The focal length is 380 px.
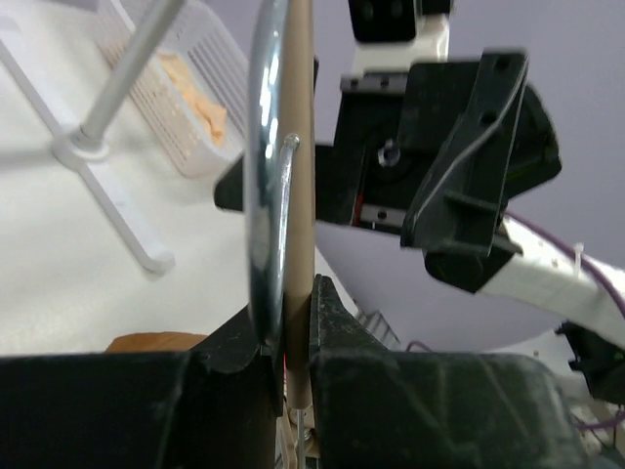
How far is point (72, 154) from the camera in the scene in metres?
0.449

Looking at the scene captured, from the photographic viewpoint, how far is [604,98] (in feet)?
1.892

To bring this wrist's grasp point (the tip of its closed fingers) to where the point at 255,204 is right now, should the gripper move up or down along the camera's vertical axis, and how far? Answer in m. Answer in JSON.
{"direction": "up", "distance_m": 0.025}

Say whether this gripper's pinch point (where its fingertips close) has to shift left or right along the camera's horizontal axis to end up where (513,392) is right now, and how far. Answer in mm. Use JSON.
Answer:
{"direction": "right", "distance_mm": 22}

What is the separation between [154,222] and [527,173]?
1.455ft

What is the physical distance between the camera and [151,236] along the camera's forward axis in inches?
18.79

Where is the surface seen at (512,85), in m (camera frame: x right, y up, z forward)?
(0.093, 0.073, 0.179)

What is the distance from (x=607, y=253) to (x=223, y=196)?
0.706m

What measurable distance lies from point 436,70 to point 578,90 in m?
0.528

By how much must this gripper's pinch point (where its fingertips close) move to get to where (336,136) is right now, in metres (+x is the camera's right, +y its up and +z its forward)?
(0.019, 0.083, 0.097)

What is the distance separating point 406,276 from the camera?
0.794 meters

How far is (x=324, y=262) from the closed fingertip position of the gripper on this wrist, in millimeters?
658

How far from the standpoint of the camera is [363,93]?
0.235 m

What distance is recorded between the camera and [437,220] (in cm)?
16.3

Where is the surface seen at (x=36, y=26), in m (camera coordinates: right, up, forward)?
(-0.389, 0.297, 0.528)

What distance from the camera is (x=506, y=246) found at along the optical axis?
0.311 metres

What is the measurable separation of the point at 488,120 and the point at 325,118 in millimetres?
615

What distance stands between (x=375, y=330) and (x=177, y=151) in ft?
1.681

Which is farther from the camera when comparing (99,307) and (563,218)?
(563,218)

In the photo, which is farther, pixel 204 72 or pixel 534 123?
pixel 204 72

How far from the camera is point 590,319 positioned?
1.166 feet

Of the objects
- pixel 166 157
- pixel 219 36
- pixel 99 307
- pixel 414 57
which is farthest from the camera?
pixel 219 36

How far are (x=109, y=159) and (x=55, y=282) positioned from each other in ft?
0.650

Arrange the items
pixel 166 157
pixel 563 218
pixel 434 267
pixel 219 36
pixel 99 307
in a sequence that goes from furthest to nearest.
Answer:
1. pixel 219 36
2. pixel 563 218
3. pixel 166 157
4. pixel 99 307
5. pixel 434 267

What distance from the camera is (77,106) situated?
51.2cm

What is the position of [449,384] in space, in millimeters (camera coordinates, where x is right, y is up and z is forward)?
(11, -12, 32)

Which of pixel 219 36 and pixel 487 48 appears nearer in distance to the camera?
pixel 487 48
